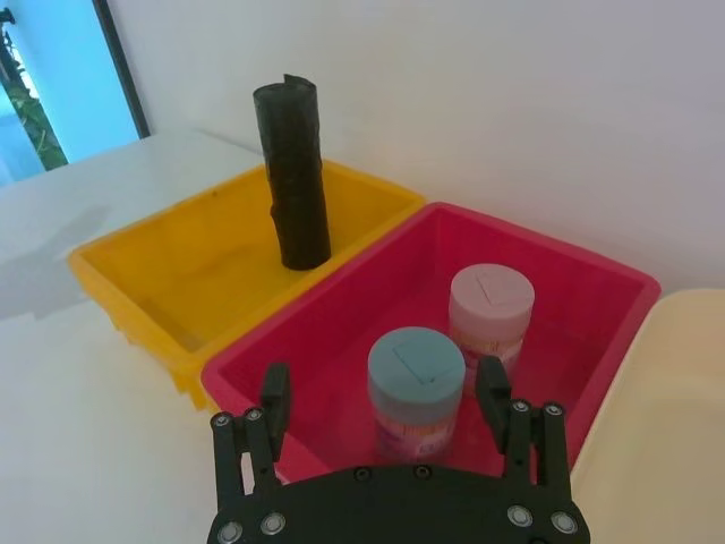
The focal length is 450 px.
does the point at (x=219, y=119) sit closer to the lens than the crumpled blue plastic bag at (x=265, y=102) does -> Crumpled blue plastic bag not found.
Is the distance from the camera to the point at (x=165, y=96) greater than the distance to the blue-lidded jar? -> Yes.
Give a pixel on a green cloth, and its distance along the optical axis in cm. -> No green cloth in view.
Range to the red bin at (x=612, y=285), in cm? Number only. -> 29.1
